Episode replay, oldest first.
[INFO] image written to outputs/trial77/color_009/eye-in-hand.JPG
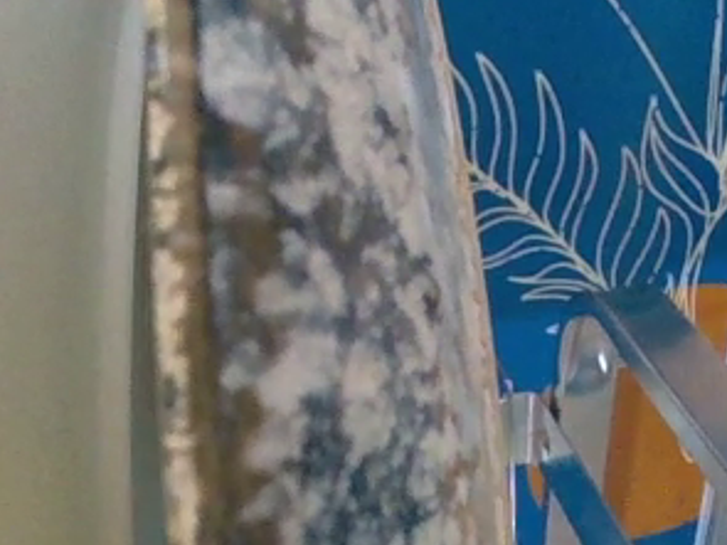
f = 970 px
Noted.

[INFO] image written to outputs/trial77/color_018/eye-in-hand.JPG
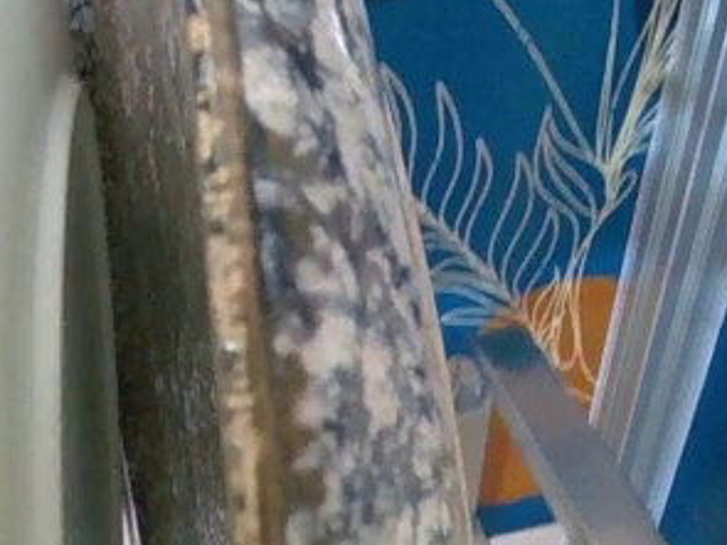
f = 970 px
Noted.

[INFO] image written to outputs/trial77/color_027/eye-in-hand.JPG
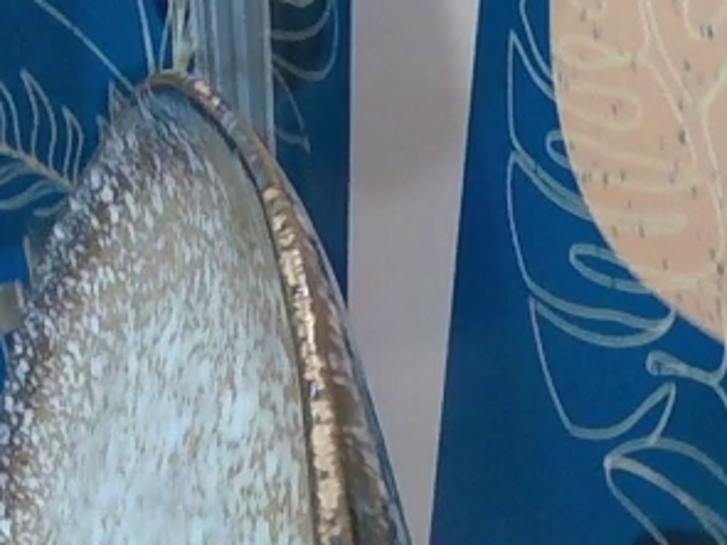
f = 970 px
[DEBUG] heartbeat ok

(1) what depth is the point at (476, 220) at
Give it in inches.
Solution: about 18.5 inches
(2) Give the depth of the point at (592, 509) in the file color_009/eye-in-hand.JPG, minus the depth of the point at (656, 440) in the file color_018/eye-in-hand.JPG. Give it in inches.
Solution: -9.1 inches
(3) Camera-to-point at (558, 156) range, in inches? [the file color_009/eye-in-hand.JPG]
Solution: about 16.2 inches
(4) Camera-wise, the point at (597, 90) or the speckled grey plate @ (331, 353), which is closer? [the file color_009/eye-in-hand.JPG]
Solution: the speckled grey plate @ (331, 353)
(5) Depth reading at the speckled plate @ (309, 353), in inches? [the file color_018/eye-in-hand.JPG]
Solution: about 2.1 inches
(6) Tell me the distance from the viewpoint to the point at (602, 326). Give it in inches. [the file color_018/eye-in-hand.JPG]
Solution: about 20.3 inches
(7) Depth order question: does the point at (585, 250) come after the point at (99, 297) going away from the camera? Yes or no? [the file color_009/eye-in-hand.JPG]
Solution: yes
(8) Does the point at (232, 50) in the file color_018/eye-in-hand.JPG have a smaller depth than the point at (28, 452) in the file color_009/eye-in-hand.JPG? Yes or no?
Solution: yes
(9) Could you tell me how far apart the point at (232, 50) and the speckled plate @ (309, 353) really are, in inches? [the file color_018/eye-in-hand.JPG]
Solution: about 0.7 inches
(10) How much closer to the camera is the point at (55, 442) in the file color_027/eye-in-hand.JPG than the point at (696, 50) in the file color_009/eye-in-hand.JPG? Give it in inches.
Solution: 6.6 inches
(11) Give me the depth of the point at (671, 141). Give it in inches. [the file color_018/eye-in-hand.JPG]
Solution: about 17.5 inches
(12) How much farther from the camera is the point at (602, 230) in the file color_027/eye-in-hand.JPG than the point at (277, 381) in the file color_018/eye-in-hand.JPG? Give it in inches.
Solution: 13.4 inches
